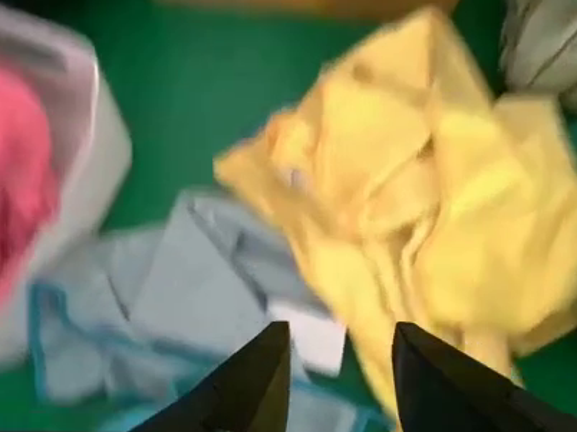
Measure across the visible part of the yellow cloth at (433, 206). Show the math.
True size ~ 21.9 cm
Endpoints: (332, 66), (535, 347)
Apparent size = sqrt((535 - 332)**2 + (347 - 66)**2) = 347 px
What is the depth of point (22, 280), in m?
0.252
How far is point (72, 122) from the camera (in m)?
0.333
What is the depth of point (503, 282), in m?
0.256
